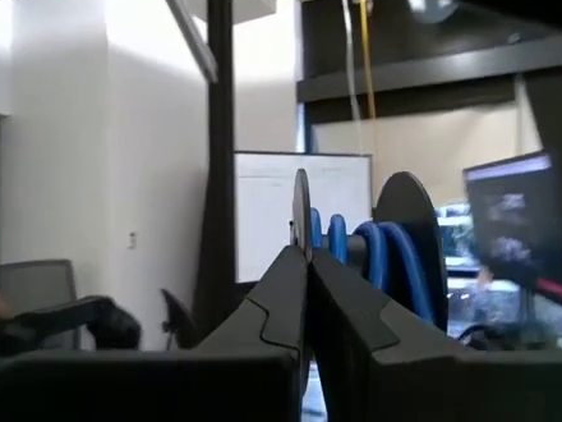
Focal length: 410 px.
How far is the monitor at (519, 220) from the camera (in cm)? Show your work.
Actual size ≈ 31.3 cm
Opposite edges: (508, 160), (532, 290)
Size in pixels = √((532 - 508)² + (290 - 160)²) = 132 px
Distance from the camera = focal length · actual size / size in pixels = 410 · 31.3 / 132 = 97.2 cm
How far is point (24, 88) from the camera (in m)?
3.11
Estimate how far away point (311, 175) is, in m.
3.19
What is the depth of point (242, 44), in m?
3.57
